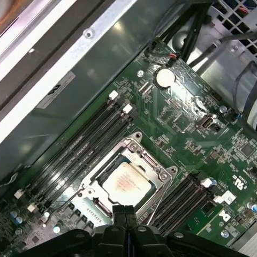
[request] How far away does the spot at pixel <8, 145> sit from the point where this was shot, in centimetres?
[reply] Roughly 13.4 centimetres.
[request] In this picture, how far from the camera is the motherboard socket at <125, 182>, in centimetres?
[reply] Roughly 23.1 centimetres.
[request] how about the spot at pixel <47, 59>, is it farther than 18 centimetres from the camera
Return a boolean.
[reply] False
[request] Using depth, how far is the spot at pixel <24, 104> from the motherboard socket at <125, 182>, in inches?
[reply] Roughly 6.5 inches.
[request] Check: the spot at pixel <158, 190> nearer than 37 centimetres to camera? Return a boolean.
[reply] True
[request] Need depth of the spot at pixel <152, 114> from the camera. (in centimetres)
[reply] Roughly 24.2 centimetres.
